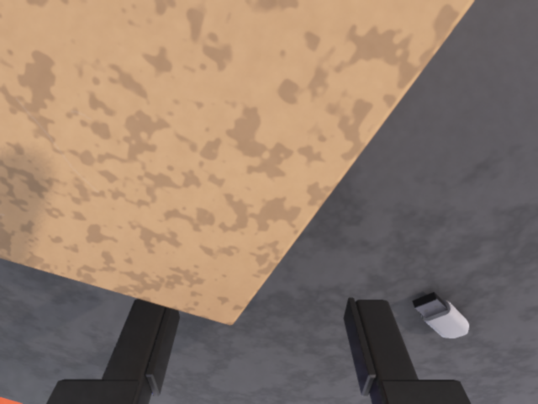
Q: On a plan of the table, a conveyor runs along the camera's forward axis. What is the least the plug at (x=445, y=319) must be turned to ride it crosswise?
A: 46 degrees
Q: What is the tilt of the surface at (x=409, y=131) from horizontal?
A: 0 degrees
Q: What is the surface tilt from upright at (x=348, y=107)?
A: 90 degrees
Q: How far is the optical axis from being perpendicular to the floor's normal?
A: 52 degrees
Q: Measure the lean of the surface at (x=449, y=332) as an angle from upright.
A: 89 degrees
